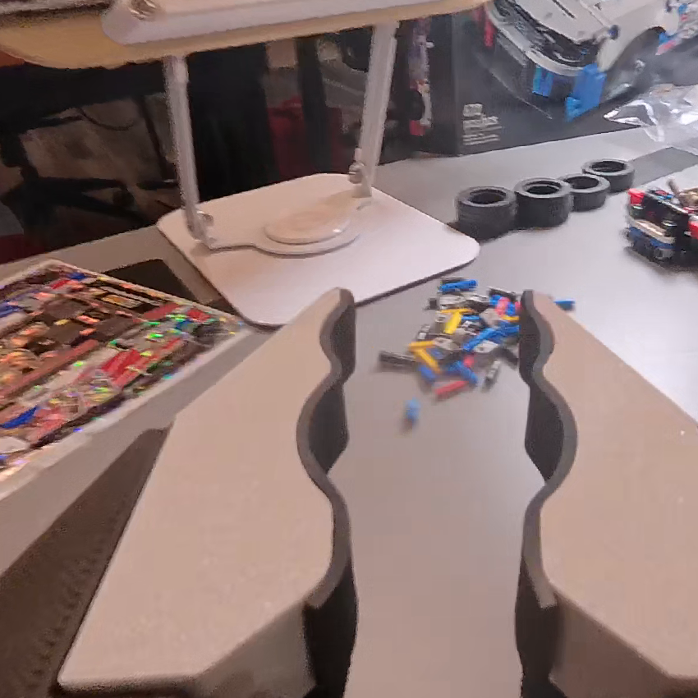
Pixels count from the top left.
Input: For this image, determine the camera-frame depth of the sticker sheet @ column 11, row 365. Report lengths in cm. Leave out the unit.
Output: 39.8
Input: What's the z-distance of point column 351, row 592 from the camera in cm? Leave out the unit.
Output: 8.2
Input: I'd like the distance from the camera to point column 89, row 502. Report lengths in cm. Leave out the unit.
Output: 8.7
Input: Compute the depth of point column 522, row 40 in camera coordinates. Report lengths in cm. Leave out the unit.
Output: 57.8
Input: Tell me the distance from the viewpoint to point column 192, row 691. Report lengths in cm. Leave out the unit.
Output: 6.5
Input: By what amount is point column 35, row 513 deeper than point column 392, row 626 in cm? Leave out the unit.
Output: 7.2
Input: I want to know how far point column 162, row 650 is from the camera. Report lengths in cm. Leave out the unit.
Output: 6.8
